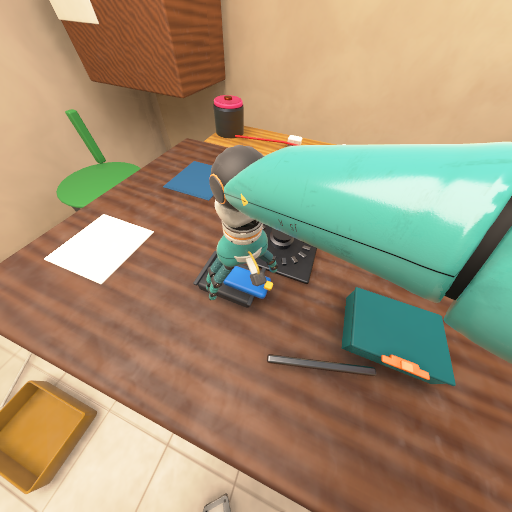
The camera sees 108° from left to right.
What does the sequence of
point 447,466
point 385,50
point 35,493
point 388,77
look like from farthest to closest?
point 388,77, point 385,50, point 35,493, point 447,466

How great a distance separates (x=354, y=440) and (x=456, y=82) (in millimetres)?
1879

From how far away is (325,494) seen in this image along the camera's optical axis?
28.5 cm

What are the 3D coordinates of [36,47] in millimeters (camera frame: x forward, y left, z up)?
(1151, 1356, 1288)

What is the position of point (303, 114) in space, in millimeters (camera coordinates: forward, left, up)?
(1501, -382, 1139)

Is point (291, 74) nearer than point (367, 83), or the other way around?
point (367, 83)

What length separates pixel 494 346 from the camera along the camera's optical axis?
0.066 m

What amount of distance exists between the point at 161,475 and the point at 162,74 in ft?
6.617

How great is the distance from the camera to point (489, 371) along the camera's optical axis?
39.6 cm

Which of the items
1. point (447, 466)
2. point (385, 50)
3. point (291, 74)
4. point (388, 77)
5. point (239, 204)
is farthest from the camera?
point (291, 74)

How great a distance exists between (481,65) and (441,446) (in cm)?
182.9

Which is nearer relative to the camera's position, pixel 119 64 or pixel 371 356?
pixel 371 356

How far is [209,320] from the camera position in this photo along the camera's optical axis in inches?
17.00

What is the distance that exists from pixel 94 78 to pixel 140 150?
0.742 metres

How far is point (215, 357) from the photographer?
388 mm

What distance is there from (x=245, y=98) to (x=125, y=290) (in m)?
1.799

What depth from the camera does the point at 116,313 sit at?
0.431 m

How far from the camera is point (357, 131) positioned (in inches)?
57.38

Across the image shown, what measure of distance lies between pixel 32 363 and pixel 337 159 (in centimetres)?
160.2

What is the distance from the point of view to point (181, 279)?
0.491 m

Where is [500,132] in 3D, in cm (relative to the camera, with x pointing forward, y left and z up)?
(119.9, -157.3, 79.4)

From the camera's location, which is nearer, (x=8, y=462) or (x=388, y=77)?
(x=8, y=462)

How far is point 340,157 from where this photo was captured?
10.4 cm
